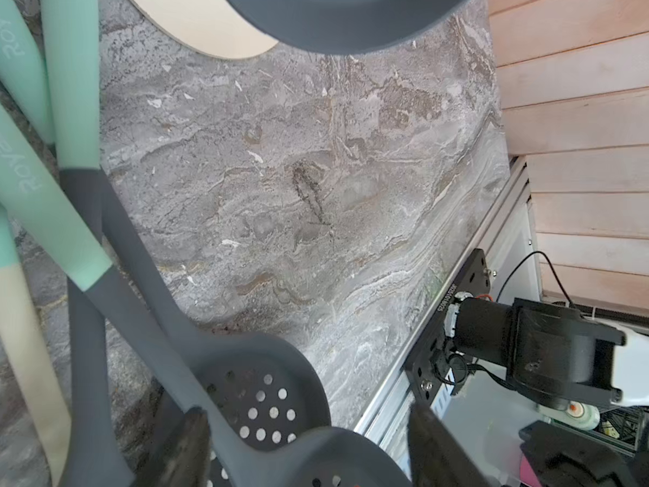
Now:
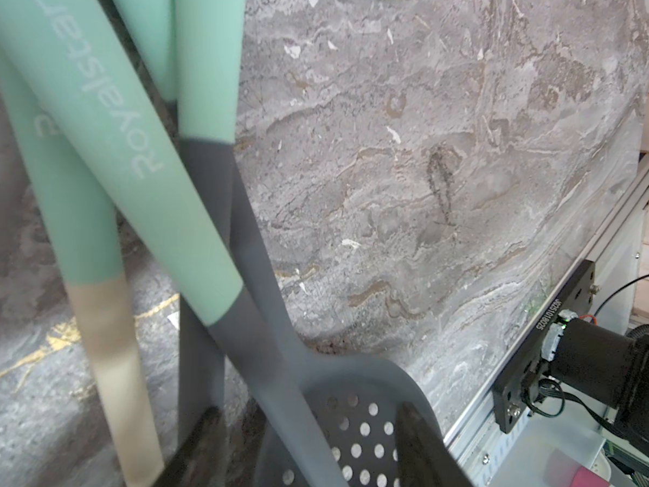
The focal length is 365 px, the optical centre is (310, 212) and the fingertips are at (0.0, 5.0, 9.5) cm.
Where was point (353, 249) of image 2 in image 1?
[233, 247]
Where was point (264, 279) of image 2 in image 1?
[146, 271]
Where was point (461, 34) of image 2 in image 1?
[302, 79]
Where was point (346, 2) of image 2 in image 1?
[195, 66]
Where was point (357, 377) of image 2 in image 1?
[248, 352]
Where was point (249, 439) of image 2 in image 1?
[157, 412]
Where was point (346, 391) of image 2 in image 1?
[240, 365]
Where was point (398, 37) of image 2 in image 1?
[246, 85]
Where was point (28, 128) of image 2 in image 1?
out of view
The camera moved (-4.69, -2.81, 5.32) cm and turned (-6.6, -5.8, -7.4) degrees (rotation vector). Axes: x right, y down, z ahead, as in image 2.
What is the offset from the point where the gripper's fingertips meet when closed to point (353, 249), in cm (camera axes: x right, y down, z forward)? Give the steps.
Match in image 1: (233, 247)
Lens distortion: small
Without the rotation = (233, 247) rotated by (6.6, 5.8, 7.4) degrees = (270, 197)
Disparity in x = 270 - 353 = -83 px
Pixels from centre = 270 - 310 = -40 px
Depth = (focal length × move right - pixels from centre × move ahead) / disparity = (365 × (-4.69) - (-40) × 5.32) / (-83) = (-1711.85 - (-212.8)) / (-83) = -1499.05 / (-83) = 18.1 cm
Right of the camera = (x - centre x) × depth / focal length = (353 - 310) × 18.1 / 365 = 2.1 cm
Down from the camera = (y - centre y) × depth / focal length = (249 - 212) × 18.1 / 365 = 1.8 cm
From the fingertips = (right, down, depth) - fingertips = (2.1, 1.8, 18.1) - (0.0, 5.0, 9.5) = (2.1, -3.2, 8.6) cm
Between the fingers? no
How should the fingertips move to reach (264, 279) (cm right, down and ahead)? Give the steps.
Match in image 1: (146, 271)
Lens distortion: small
Without the rotation = (146, 271) rotated by (6.6, 5.8, 7.4) degrees = (187, 209)
Disparity in x = 187 - 264 = -77 px
Pixels from centre = 187 - 310 = -123 px
Depth = (focal length × move right - pixels from centre × move ahead) / disparity = (365 × (-4.69) - (-123) × 5.32) / (-77) = (-1711.85 - (-654.36)) / (-77) = -1057.49 / (-77) = 13.7 cm
Right of the camera = (x - centre x) × depth / focal length = (264 - 310) × 13.7 / 365 = -1.7 cm
Down from the camera = (y - centre y) × depth / focal length = (279 - 212) × 13.7 / 365 = 2.5 cm
From the fingertips = (right, down, depth) - fingertips = (-1.7, 2.5, 13.7) - (0.0, 5.0, 9.5) = (-1.7, -2.5, 4.2) cm
Between the fingers? no
